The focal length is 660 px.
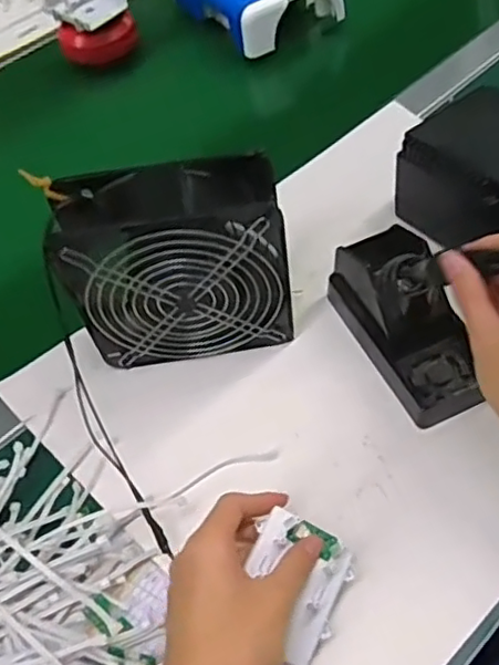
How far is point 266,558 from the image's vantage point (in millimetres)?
387

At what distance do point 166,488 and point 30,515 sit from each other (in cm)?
9.6

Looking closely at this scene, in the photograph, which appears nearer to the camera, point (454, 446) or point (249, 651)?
point (249, 651)

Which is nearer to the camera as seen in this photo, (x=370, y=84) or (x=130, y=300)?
(x=130, y=300)

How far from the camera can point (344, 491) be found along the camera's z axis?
1.480 ft

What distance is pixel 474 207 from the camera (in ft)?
1.717

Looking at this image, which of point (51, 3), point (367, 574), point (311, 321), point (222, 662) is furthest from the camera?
point (51, 3)

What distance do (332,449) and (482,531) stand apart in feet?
0.392

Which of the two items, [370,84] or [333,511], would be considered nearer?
[333,511]

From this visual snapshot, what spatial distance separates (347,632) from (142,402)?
0.230m

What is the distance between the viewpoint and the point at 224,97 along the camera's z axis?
86.5cm

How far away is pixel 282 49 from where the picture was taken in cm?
82.5

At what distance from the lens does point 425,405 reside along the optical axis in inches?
18.38

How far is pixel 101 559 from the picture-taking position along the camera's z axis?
42.3cm

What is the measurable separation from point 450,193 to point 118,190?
26.3 centimetres

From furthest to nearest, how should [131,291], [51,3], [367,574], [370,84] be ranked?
[370,84] → [51,3] → [131,291] → [367,574]

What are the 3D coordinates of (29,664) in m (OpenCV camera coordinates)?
(-0.132, 0.200, 0.386)

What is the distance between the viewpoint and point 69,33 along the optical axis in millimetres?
786

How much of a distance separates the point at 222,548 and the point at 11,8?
799mm

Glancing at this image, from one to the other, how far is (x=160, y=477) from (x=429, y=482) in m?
0.191

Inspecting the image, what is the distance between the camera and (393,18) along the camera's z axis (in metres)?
1.526

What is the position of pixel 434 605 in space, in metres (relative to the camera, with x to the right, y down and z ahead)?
(0.119, 0.176, 0.400)

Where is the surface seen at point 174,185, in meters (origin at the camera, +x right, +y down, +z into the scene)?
(-0.046, -0.090, 0.434)
